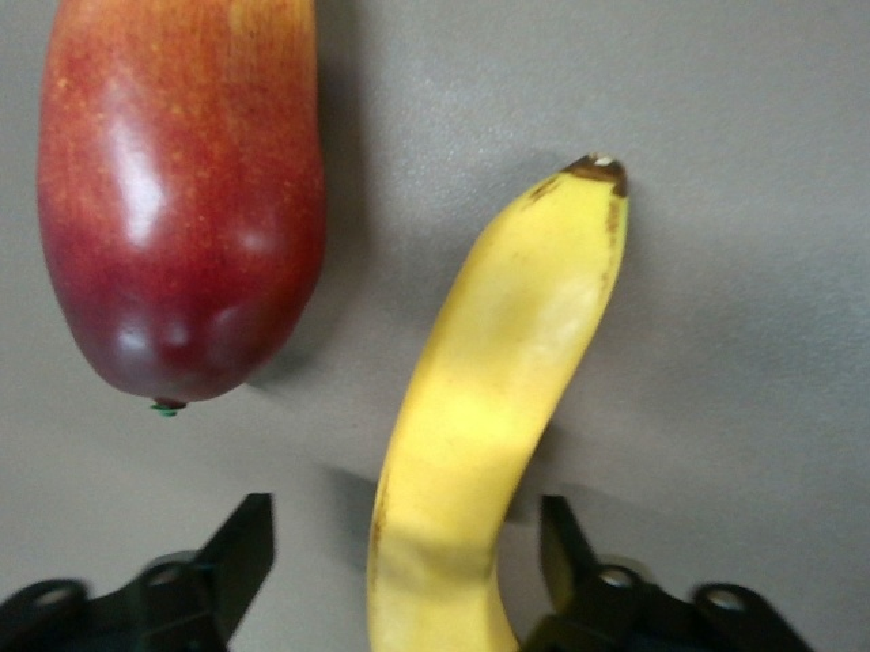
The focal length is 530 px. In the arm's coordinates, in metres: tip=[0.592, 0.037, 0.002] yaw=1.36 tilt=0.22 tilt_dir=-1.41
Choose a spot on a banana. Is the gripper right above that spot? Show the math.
Banana: pixel (488, 394)
Where the gripper would land: (406, 530)
Gap right in the image ≈ 0.030 m
Gap up in the image ≈ 0.055 m
Image right, in the arm's axes = (cos(yaw), sin(yaw)) = (cos(1.36), sin(1.36)) = (0.209, 0.978)
Image up, in the arm's axes = (-sin(yaw), cos(yaw)) = (-0.978, 0.209)
Move = gap right * image right + gap up * image up = 0.030 * (0.209, 0.978) + 0.055 * (-0.978, 0.209) = (-0.048, 0.041) m
Goal = tip + move = (0.592, 0.037) + (-0.048, 0.041) = (0.544, 0.078) m
Length of the move = sqrt((-0.048)^2 + 0.041^2) = 0.063 m
Lined up (within 0.02 m)? 0.063 >= 0.02, so no
